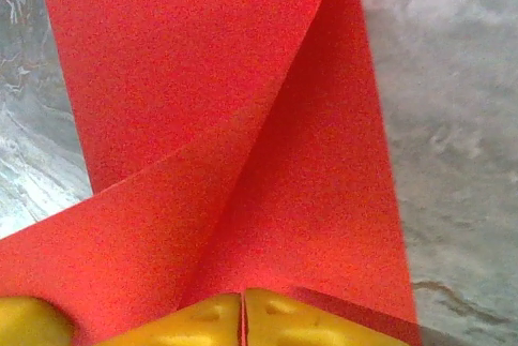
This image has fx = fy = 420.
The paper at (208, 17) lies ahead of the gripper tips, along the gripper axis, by 1 in.
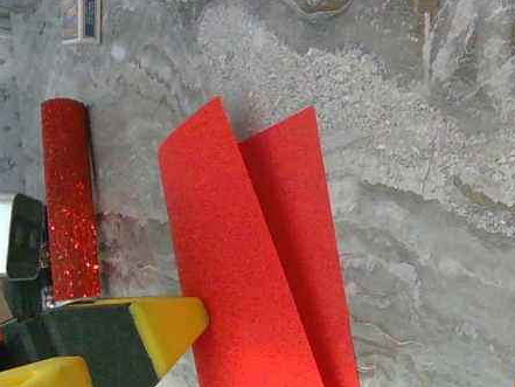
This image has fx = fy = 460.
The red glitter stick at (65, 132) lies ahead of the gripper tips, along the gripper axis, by 13 in.
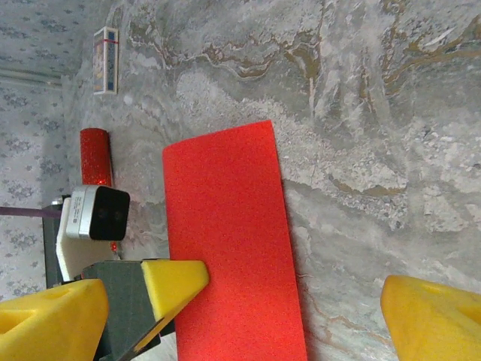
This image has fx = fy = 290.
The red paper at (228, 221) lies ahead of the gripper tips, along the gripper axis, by 4 in.
